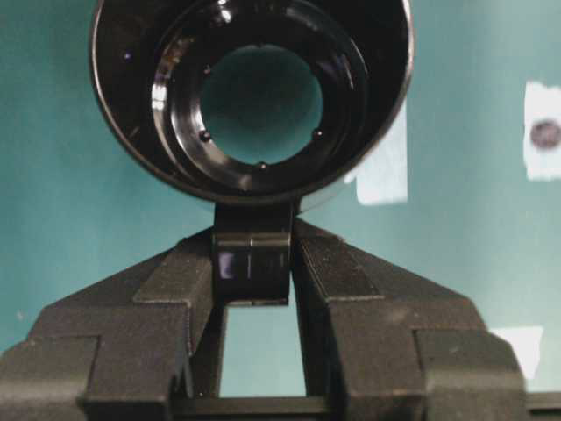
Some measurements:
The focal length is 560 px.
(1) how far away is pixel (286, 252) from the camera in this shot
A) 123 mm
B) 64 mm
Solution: A)
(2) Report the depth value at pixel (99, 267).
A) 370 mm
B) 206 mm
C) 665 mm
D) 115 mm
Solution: B)
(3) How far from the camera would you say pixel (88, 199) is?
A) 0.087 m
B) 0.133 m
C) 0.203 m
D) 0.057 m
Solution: C)
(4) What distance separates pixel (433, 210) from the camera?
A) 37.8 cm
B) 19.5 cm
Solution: B)
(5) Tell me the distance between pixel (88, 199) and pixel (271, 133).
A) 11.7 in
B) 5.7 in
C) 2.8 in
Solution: C)
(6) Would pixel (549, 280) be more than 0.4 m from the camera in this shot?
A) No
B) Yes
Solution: A)
